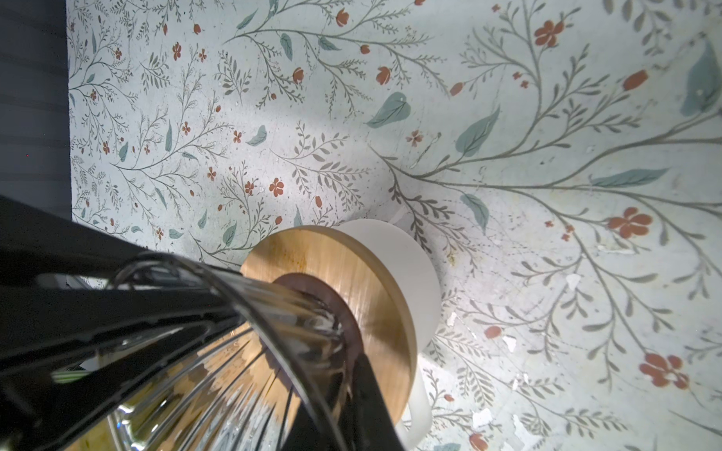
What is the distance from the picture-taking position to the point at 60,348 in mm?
62

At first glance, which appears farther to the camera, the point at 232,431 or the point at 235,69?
the point at 235,69

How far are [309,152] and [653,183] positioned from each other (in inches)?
8.42

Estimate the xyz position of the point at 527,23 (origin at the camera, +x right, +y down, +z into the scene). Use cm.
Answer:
(9.5, -10.9, 15.4)

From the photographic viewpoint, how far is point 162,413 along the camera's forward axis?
105 mm

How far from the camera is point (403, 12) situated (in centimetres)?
17.9

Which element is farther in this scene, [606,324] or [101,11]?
[101,11]

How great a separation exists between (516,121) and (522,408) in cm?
17.4

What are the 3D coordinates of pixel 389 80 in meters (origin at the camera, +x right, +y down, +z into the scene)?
(0.020, -0.099, 0.189)

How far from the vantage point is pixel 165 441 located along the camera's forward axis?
103 millimetres

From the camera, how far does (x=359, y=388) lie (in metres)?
0.075

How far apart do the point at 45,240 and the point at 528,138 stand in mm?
218

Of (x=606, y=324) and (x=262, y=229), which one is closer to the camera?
(x=606, y=324)

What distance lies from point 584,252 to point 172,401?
22.0 cm

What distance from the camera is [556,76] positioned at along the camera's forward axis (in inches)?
5.98

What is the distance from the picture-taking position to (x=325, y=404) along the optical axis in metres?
0.063

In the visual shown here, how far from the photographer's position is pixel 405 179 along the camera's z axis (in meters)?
0.194
